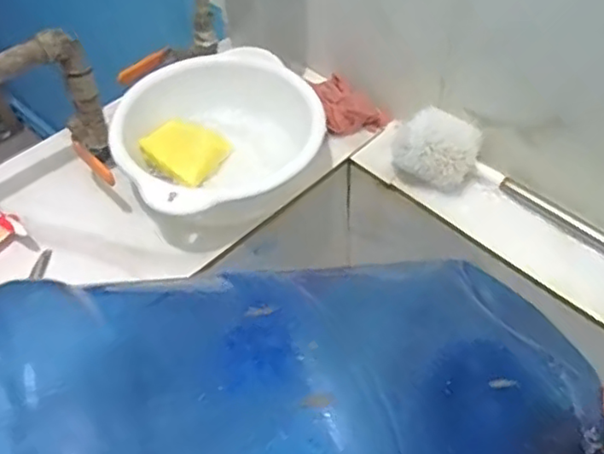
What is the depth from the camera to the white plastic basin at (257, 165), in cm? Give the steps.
Opposite edges: (109, 139), (325, 139)
Actual span across the line of sight ≈ 22.1 cm
Apparent span = 325 − 109 = 216 px
Focal length ≈ 630 px
Depth = focal length × actual span ÷ apparent span = 630 × 22.1 ÷ 216 = 64.5 cm
